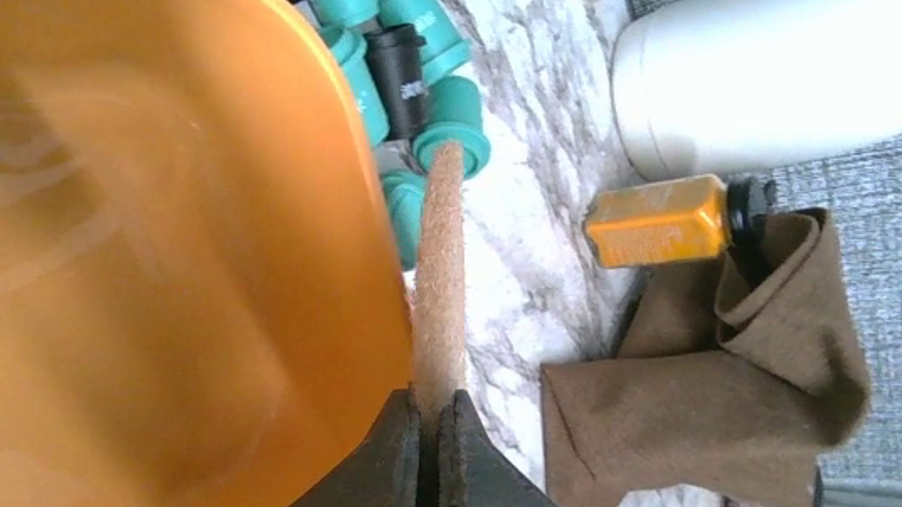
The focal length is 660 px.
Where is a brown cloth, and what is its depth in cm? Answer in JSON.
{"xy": [734, 383], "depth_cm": 40.2}
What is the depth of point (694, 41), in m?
0.458
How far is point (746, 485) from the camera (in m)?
0.471
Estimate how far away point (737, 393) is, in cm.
39.7
